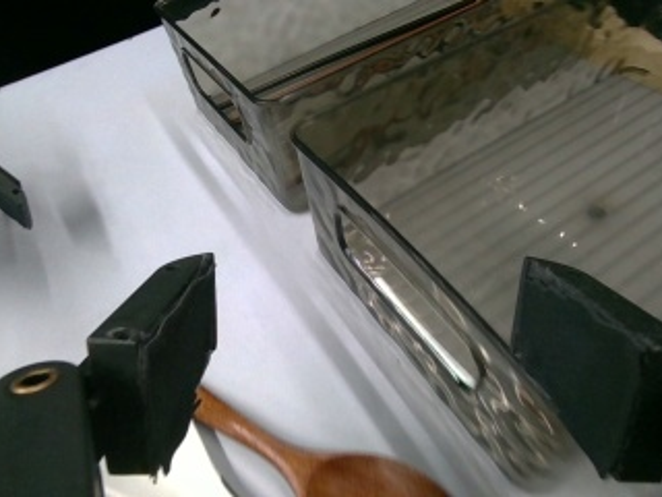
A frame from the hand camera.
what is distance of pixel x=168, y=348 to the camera 7.1 cm
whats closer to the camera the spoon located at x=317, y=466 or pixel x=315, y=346 The spoon located at x=317, y=466
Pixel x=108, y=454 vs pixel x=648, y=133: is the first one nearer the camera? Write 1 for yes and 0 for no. 1
